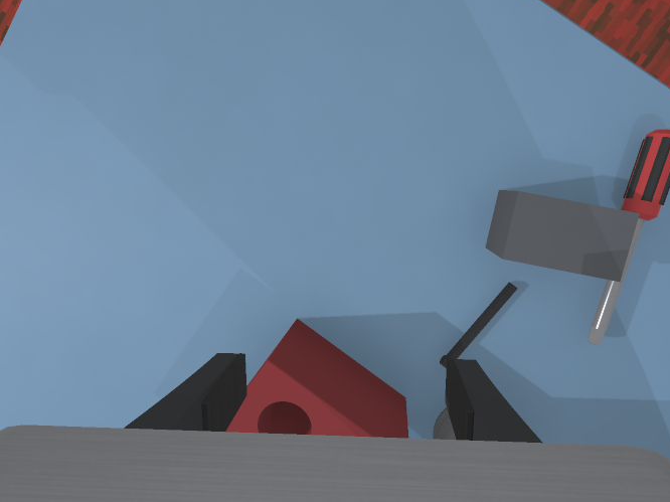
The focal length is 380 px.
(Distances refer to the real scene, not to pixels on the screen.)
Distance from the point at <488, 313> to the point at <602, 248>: 7.5 centimeters
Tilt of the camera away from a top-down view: 13°
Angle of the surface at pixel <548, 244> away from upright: 90°
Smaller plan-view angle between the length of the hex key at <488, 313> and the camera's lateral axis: 54°
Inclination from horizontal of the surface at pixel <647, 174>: 54°
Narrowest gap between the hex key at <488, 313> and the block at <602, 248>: 1.8 centimeters
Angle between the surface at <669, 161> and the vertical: 82°
